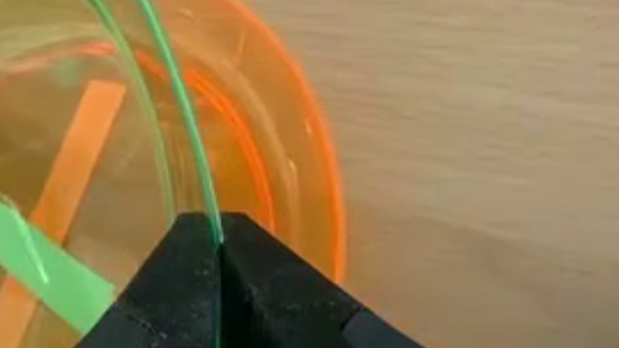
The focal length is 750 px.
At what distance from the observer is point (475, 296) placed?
0.146 meters

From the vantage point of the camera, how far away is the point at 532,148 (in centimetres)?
15.3

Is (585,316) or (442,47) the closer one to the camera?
(585,316)

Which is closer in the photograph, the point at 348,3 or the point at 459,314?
the point at 459,314

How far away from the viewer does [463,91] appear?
161mm

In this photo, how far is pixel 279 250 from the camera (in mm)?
94

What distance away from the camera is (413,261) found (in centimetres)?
15.1

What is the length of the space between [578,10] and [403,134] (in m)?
0.042

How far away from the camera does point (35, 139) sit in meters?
0.158

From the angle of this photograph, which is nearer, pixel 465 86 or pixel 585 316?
pixel 585 316

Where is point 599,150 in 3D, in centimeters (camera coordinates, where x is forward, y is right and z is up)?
(14.9, 5.1, 0.5)

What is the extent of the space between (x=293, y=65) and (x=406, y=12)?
0.089 ft

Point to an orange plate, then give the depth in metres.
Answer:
[281,164], 0.160 metres

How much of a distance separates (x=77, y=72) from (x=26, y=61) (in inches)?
0.54

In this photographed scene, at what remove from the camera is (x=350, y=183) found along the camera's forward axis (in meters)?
0.160

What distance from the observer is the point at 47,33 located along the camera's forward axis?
0.158 metres

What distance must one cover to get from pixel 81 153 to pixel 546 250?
0.302 ft

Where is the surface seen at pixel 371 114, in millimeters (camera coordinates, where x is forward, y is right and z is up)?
(164, 12, 13)

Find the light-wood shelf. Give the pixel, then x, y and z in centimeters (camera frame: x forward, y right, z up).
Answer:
[615,88], at (15.3, 5.6, 1.6)
